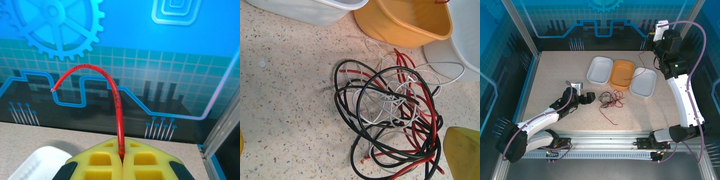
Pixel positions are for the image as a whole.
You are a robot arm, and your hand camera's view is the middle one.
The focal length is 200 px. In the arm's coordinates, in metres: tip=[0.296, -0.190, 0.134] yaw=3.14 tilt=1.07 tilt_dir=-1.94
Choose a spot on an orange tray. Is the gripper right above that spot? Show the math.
Orange tray: pixel (382, 16)
Going straight down, the gripper lands at: (270, 152)
Error right in the picture ≈ 0.097 m
Error up in the picture ≈ 0.158 m
Picture right, in the arm's axes = (cos(yaw), sin(yaw)) = (cos(3.14), sin(3.14)) = (-1.000, 0.002)
Picture up, in the arm's axes = (-sin(yaw), cos(yaw)) = (-0.002, -1.000)
Move = error right * picture right + error up * picture up = 0.097 * (-1.000, 0.002) + 0.158 * (-0.002, -1.000) = (-0.097, -0.158) m
Target = tip + move = (0.296, -0.190) + (-0.097, -0.158) = (0.199, -0.348) m
Distance to move = sqrt((-0.097)^2 + (-0.158)^2) = 0.185 m
Lined up (within 0.02 m)? 0.185 >= 0.02, so no
